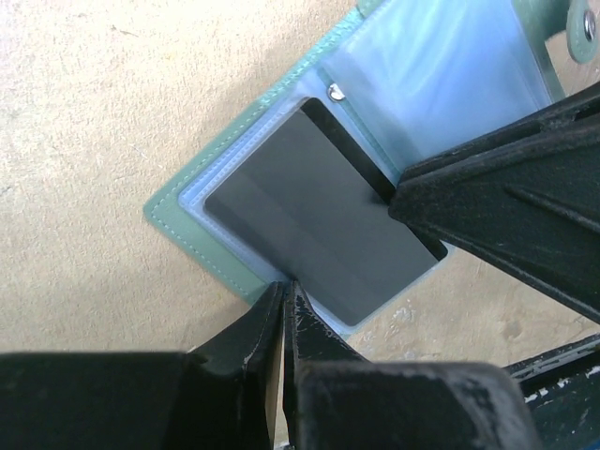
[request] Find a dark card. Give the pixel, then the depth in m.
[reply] (309, 225), 0.142 metres
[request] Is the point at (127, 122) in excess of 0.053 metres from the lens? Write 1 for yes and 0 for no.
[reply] 1
